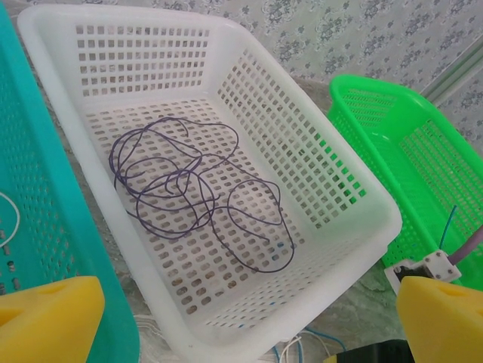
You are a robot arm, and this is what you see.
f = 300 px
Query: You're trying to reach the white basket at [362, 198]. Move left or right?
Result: Should be right.
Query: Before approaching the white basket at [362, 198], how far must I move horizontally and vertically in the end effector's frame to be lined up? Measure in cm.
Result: Move the gripper 12.5 cm right and 8.5 cm down.
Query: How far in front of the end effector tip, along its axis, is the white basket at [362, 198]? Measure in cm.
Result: About 21.8 cm along the axis.
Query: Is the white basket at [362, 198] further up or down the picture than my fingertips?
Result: In the picture, the white basket at [362, 198] appears further up.
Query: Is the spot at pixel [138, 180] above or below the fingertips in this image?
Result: In the image, the spot at pixel [138, 180] is above the fingertips.
